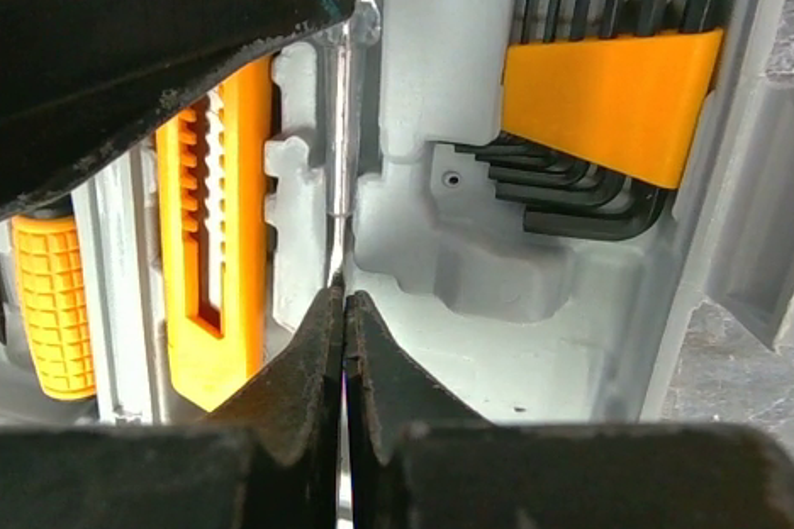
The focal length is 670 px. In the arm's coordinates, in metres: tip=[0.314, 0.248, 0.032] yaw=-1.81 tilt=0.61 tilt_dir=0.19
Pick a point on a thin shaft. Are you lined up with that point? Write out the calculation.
Thin shaft: at (341, 124)
Going straight down, the gripper lands at: (355, 287)
Offset right in the image: about 0.000 m
Offset up in the image: about 0.041 m
Image right, in the arm's axes = (cos(yaw), sin(yaw)) = (cos(-1.81), sin(-1.81)) = (-0.237, -0.972)
Image up, in the arm's axes = (-sin(yaw), cos(yaw)) = (0.972, -0.237)
Move = offset right * image right + offset up * image up = 0.000 * (-0.237, -0.972) + 0.041 * (0.972, -0.237) = (0.040, -0.010) m
Goal = tip + move = (0.314, 0.248) + (0.040, -0.010) = (0.354, 0.238) m
Length of the move = sqrt(0.040^2 + (-0.010)^2) = 0.041 m
Lined up (within 0.02 m)? 0.041 >= 0.02, so no
